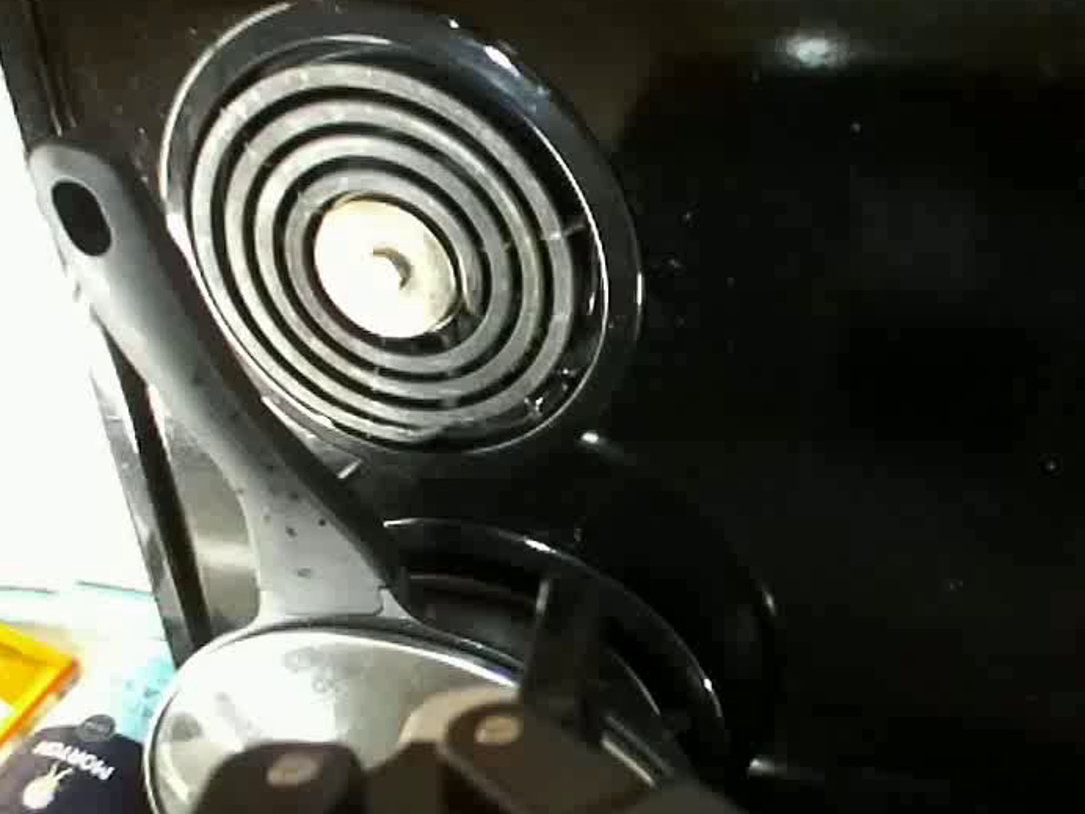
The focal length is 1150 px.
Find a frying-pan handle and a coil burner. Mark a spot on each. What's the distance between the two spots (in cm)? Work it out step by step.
Frying-pan handle: at (326, 560), depth ≈ 42.5 cm
Coil burner: at (389, 184), depth ≈ 40.3 cm
Offset across the image ≈ 13.6 cm
Depth offset = 42.5 - 40.3 = 2.2 cm
Straight-line distance = √(offset across the image² + depth offset²) = √(13.6² + 2.2²) = 13.8 cm
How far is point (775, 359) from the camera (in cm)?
42.4
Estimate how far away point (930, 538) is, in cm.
45.3
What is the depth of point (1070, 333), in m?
0.395
